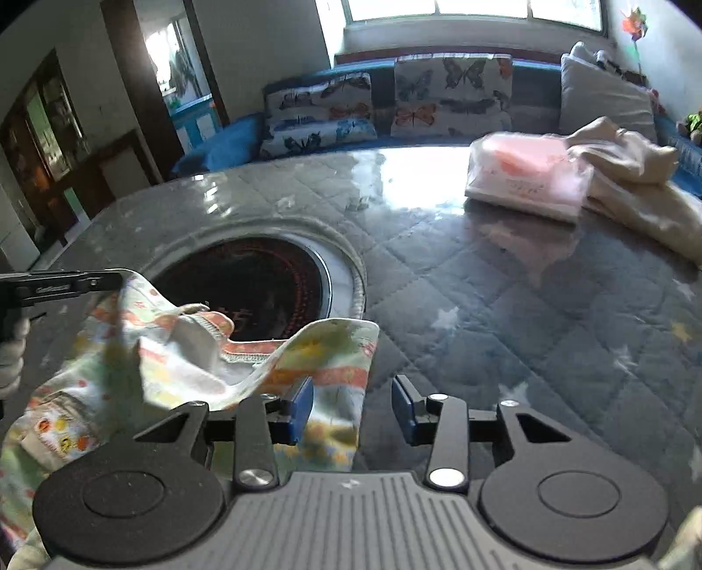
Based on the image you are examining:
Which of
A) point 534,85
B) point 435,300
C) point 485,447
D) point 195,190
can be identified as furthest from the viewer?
point 534,85

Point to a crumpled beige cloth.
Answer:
[636,179]

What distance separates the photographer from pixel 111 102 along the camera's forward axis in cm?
175.0

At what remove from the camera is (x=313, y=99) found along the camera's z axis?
1.46 meters

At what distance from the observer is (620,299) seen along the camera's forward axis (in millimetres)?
184

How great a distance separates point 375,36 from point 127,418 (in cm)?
252.4

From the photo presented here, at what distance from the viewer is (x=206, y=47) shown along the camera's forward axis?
1.45m

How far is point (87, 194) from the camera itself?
2132 mm

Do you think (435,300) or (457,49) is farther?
(457,49)

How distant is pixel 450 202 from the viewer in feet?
1.01

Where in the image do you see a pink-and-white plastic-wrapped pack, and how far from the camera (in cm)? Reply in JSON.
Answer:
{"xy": [527, 175], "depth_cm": 25.5}

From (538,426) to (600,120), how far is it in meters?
0.46

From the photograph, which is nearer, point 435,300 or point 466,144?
point 435,300

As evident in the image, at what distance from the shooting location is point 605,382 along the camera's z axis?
148 millimetres

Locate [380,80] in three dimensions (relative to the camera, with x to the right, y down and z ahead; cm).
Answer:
(15.0, -115.0, 139.0)

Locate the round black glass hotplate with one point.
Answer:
(255,289)

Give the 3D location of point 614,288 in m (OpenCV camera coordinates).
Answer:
(0.205, -0.012, 0.193)

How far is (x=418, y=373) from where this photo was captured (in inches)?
7.22

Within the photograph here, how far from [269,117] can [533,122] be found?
1422 mm

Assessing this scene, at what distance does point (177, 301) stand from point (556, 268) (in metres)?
0.34
